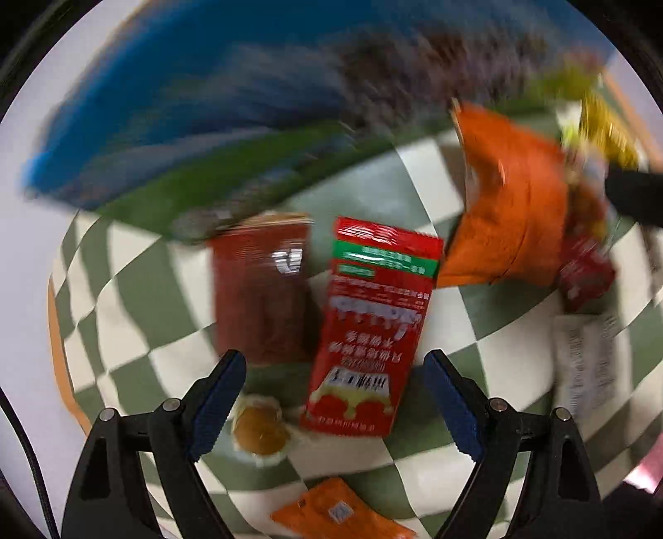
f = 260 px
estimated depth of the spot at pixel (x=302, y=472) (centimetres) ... 19.8
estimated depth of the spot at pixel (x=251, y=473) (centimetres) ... 20.7
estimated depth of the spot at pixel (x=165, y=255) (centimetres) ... 20.3
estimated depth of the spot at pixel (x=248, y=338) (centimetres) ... 18.6
